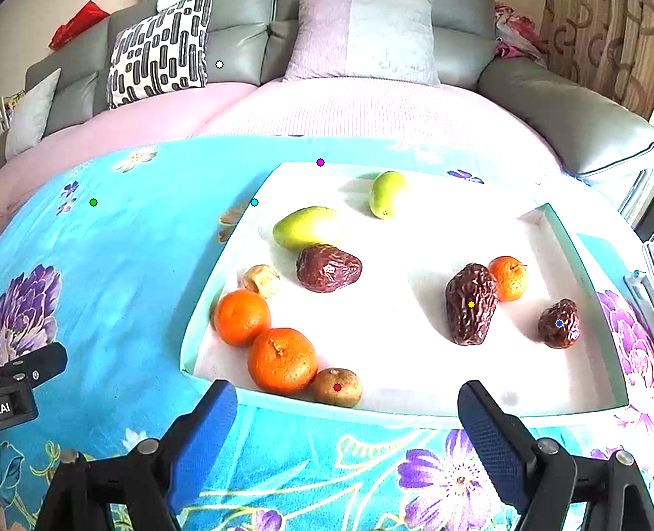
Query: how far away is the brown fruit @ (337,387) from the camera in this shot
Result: approx. 149 mm
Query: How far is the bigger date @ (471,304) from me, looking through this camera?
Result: approx. 180 mm
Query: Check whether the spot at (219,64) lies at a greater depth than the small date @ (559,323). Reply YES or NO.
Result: YES
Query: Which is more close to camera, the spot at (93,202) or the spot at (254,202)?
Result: the spot at (254,202)
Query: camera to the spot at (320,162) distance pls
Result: approx. 361 mm
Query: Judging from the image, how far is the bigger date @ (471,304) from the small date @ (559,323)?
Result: approx. 71 mm
